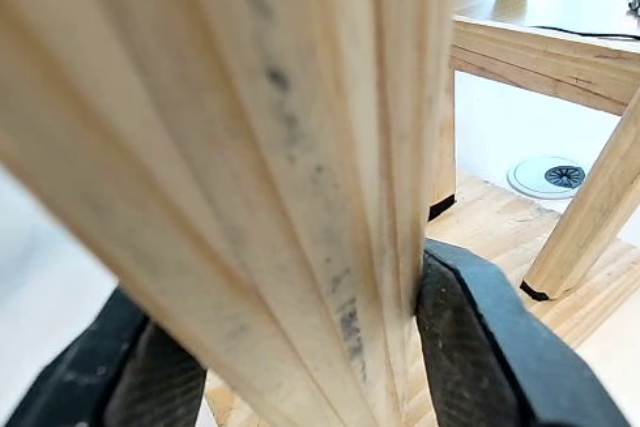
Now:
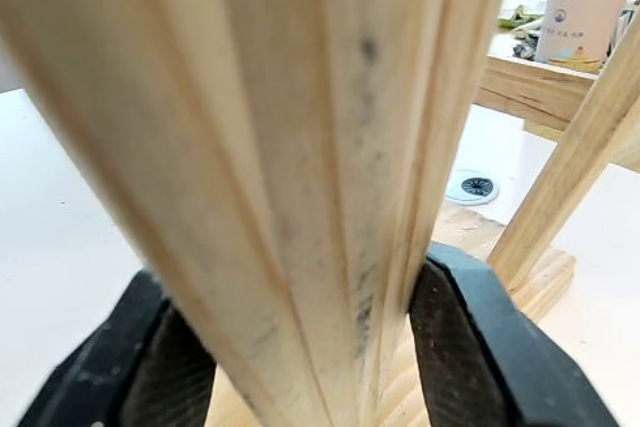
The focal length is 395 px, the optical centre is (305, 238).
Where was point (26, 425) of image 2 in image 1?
on the gripper
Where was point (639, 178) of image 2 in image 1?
out of view
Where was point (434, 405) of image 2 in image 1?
on the gripper
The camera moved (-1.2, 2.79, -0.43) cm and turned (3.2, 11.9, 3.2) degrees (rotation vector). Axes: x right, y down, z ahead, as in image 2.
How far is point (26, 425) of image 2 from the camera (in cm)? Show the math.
In image 1: it moves with the camera, so can't triangulate
Depth ~ 5.4 cm
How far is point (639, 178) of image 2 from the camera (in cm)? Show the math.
In image 1: out of view, so can't triangulate
Depth ~ 30.9 cm
